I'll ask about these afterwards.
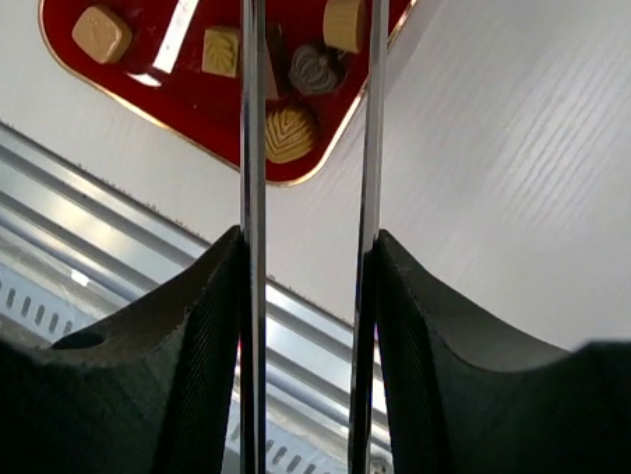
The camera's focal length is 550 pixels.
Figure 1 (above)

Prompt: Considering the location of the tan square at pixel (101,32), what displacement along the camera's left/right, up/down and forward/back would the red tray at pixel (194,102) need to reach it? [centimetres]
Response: 4.6 cm left, 3.5 cm up and 1.2 cm back

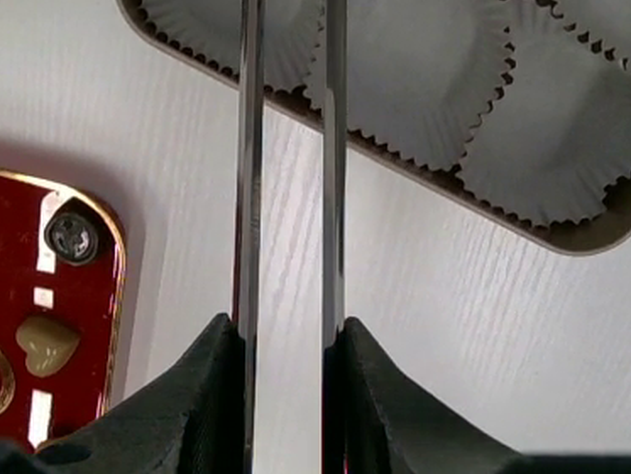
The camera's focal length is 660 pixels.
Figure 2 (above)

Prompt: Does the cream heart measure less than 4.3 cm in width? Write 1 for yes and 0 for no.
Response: 1

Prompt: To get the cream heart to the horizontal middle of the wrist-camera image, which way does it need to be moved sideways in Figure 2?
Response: right

